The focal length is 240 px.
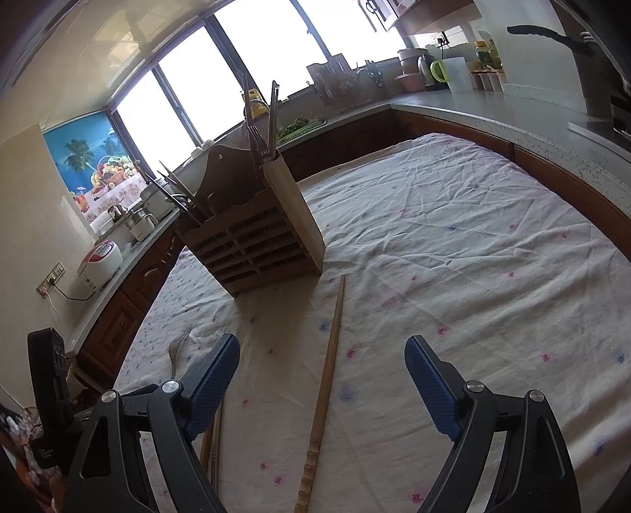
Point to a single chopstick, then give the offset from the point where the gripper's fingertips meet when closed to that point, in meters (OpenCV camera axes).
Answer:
(327, 379), offset (0.005, 0.049, 0.049)

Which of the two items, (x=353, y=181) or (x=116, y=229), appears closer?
(x=353, y=181)

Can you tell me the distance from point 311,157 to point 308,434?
49.82 inches

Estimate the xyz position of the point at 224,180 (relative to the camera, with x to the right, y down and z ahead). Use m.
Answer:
(-0.122, -0.115, 0.277)

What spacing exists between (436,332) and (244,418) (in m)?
0.176

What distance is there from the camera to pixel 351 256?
0.281 m

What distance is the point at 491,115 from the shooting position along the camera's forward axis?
323mm

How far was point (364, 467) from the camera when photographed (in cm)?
11.5

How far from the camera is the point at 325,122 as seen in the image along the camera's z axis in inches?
45.28

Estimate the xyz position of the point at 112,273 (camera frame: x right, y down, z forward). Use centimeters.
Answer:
(-116.4, 1.6, 99.1)

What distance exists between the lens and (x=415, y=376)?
0.099 m

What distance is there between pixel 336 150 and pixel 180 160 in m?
1.626

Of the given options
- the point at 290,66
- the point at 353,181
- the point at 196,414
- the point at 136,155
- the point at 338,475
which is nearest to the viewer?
the point at 196,414

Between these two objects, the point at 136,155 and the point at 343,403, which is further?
the point at 136,155

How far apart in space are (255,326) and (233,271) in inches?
3.16

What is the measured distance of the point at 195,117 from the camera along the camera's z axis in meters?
1.615

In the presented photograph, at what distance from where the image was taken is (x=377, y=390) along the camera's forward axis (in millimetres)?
154

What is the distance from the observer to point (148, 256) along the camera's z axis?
108.5 cm
